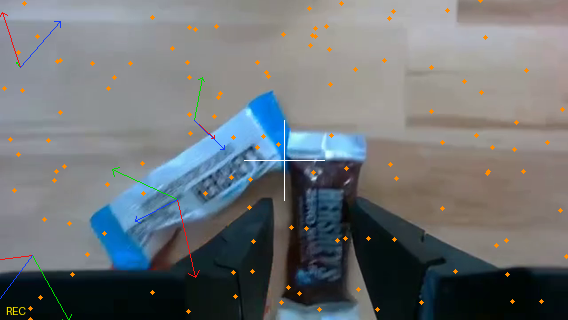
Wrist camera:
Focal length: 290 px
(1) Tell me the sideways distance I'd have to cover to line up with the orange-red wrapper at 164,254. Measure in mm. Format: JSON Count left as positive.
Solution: {"left_mm": 66}
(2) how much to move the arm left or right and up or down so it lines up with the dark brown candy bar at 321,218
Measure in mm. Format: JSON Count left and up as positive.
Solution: {"left_mm": -2, "up_mm": -3}
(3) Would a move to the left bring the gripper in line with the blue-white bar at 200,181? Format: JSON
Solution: {"value": true}
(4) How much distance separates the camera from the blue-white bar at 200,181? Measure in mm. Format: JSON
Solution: {"value_mm": 121}
